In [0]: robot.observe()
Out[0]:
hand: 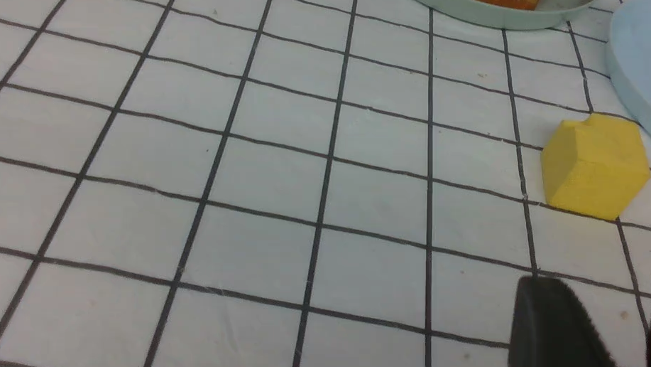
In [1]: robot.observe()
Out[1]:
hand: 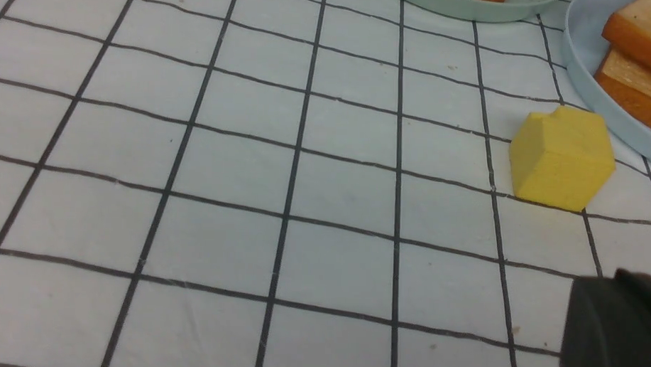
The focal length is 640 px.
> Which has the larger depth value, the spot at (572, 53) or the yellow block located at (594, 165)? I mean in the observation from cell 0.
spot at (572, 53)
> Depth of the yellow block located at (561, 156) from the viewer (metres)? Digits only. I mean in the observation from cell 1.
0.290
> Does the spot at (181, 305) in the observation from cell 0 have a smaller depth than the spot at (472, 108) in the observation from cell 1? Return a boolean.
true
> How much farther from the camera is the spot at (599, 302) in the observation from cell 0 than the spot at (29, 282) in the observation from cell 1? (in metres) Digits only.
0.052
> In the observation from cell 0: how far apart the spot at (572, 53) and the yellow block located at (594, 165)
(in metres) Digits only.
0.162
